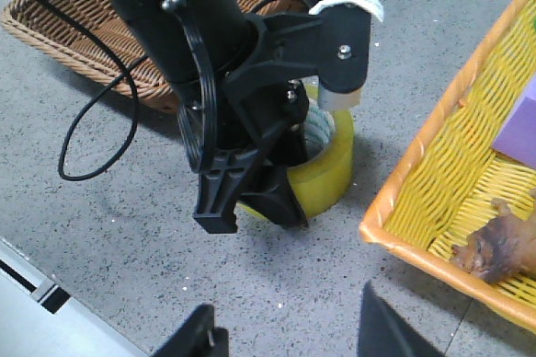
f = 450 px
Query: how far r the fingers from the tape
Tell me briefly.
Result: About 0.227 m from the tape.
